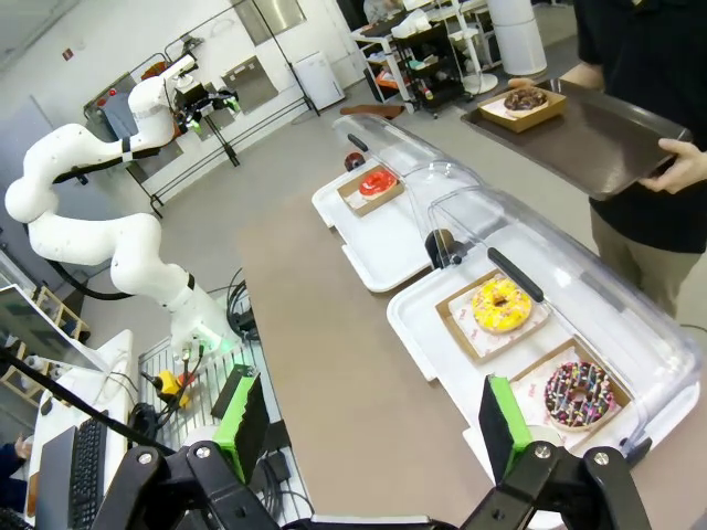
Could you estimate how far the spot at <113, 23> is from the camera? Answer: 2.682 metres.
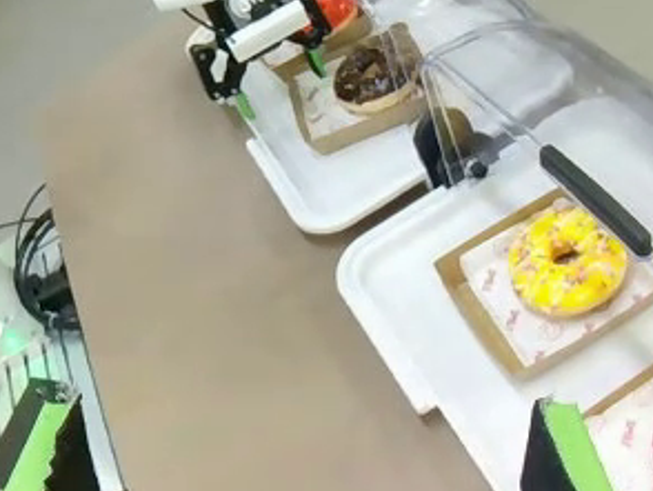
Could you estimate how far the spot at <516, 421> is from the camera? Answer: 0.566 metres.
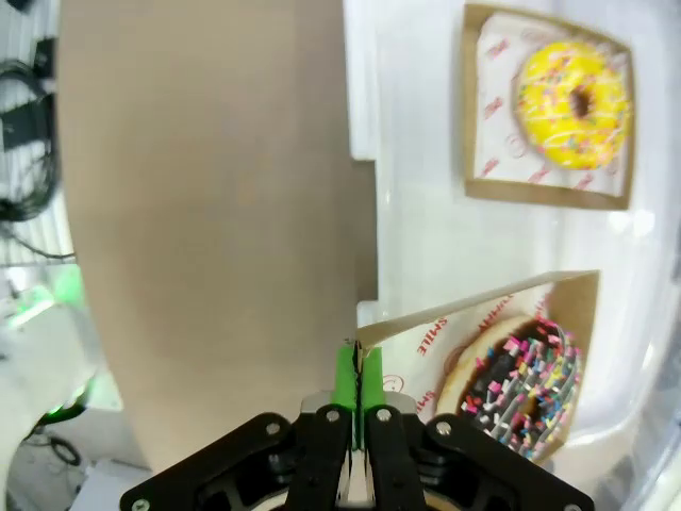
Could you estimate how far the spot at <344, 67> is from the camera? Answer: 0.240 metres.
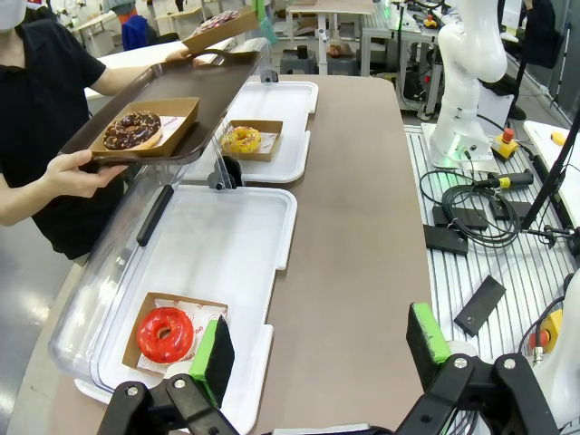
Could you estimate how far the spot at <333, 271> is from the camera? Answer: 0.540 metres.
